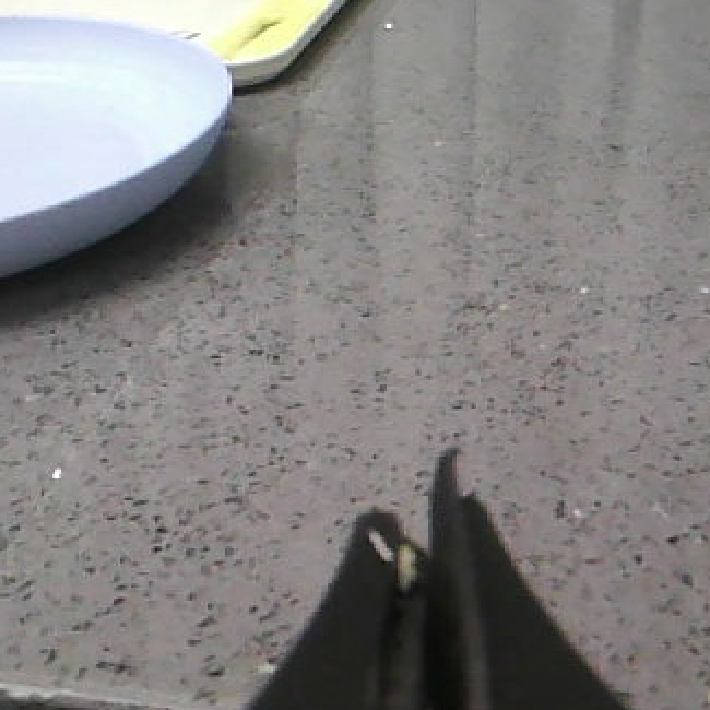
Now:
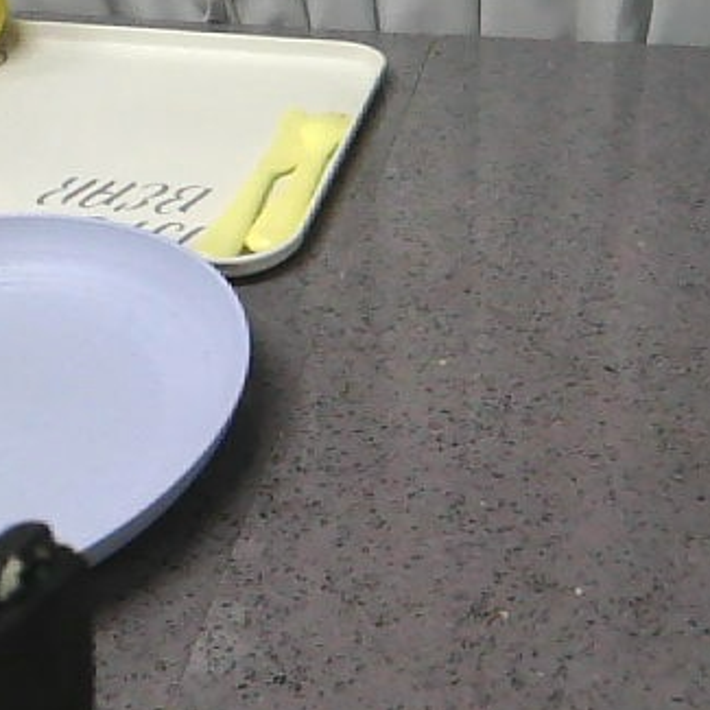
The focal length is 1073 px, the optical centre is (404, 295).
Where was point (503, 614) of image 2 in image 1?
[502, 307]
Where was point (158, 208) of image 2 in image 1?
hidden
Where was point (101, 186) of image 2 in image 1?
hidden
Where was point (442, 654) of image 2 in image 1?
[435, 334]
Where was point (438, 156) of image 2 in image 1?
[434, 17]
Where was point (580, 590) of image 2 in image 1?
[584, 291]
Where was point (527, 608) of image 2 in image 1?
[528, 303]
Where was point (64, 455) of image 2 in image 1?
[32, 198]
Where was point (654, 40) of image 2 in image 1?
out of view
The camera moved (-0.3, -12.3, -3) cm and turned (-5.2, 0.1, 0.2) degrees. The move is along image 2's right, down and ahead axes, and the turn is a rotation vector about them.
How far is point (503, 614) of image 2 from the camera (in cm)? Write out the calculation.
Match in image 1: (502, 307)
Lens distortion: small
With the camera's turn undone = (502, 307) rotated by (5.2, -0.1, -0.2) degrees = (500, 209)
Parallax in y = 209 - 614 = -405 px
Pixels from centre = 209 - 295 = -86 px
Depth = (focal length * move down - pixels from centre * move ahead) / parallax = (1073 * (-12.3) - (-86) * (-3)) / (-405) = (-13197.9 - 258) / (-405) = -13455.9 / (-405) = 33.2 cm
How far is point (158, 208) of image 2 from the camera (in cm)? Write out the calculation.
Match in image 1: hidden, so can't triangulate
Depth by eye: about 53.6 cm
